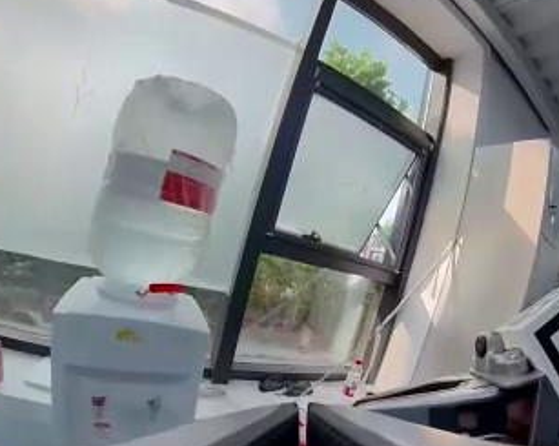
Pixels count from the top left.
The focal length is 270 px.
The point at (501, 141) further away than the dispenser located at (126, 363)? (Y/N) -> Y
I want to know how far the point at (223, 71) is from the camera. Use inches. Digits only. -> 46.6
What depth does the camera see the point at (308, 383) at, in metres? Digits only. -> 1.271
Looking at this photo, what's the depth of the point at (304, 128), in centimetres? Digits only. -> 132.5
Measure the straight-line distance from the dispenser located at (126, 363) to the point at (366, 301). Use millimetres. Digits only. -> 1441
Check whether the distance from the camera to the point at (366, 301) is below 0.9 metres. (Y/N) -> N
